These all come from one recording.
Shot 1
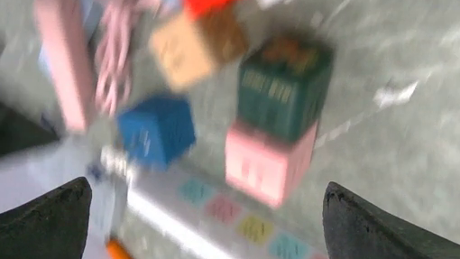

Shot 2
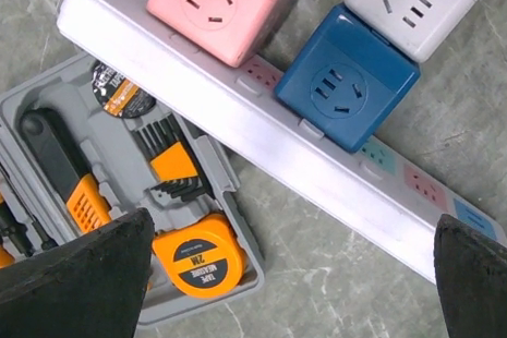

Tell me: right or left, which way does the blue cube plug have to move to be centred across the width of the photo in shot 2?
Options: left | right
left

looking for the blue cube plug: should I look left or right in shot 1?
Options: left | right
left

